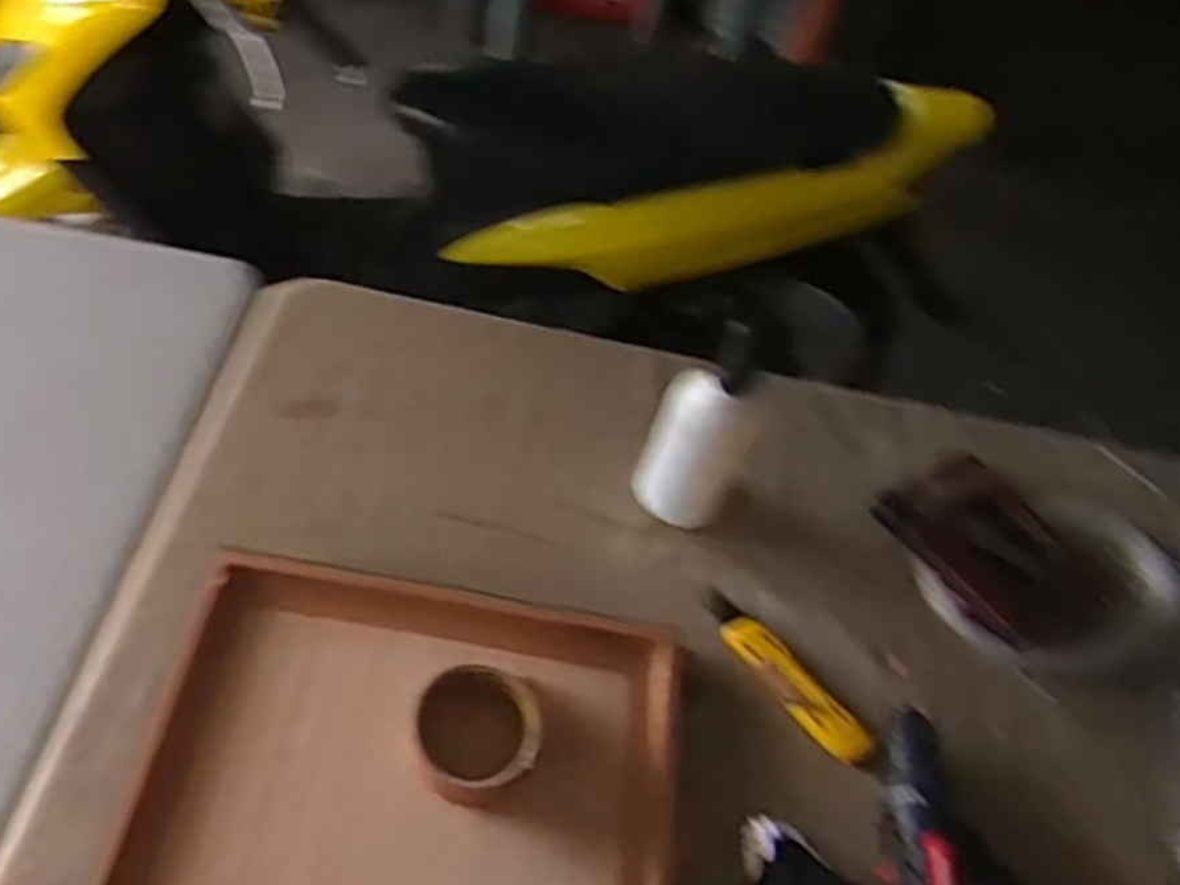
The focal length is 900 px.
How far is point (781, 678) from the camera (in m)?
0.703
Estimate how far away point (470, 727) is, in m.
0.605
